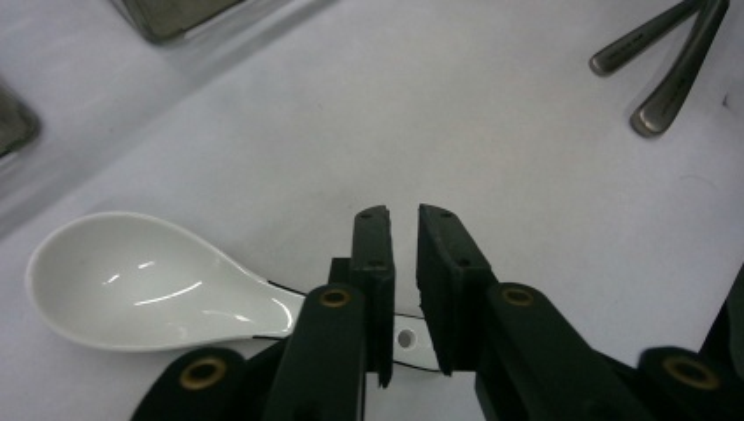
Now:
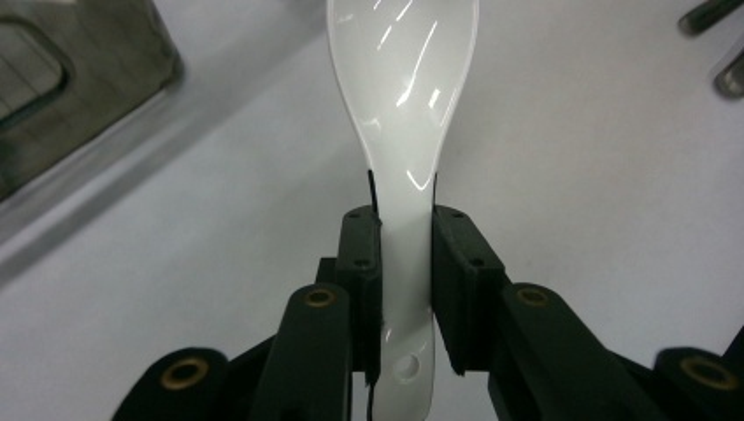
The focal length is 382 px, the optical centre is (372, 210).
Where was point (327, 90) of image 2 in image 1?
[204, 145]
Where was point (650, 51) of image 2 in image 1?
[562, 91]
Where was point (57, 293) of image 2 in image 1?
out of view
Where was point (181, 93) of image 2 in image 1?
[36, 155]
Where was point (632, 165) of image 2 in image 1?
[547, 211]
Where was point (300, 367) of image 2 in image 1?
on the gripper
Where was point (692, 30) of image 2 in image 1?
[604, 69]
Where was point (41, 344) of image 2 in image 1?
out of view
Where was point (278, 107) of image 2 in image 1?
[147, 166]
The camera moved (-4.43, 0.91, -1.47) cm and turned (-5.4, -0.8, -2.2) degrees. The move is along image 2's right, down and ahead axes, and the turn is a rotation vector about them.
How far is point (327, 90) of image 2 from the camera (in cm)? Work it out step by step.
Match in image 1: (204, 145)
Lens distortion: small
Corrected for the turn = (204, 145) rotated by (5.4, 0.8, 2.2) degrees = (210, 101)
Disparity in x = 210 - 327 = -117 px
Pixels from centre = 210 - 372 = -162 px
Depth = (focal length * move right - pixels from centre * move ahead) / disparity = (382 * (-4.43) - (-162) * (-1.47)) / (-117) = (-1692.26 - 238.14) / (-117) = -1930.4 / (-117) = 16.5 cm
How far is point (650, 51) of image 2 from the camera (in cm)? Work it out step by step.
Match in image 1: (562, 91)
Lens distortion: small
Corrected for the turn = (562, 91) rotated by (5.4, 0.8, 2.2) degrees = (581, 57)
Disparity in x = 581 - 650 = -69 px
Pixels from centre = 581 - 372 = 209 px
Depth = (focal length * move right - pixels from centre * move ahead) / disparity = (382 * (-4.43) - 209 * (-1.47)) / (-69) = (-1692.26 - (-307.23)) / (-69) = -1385.03 / (-69) = 20.1 cm
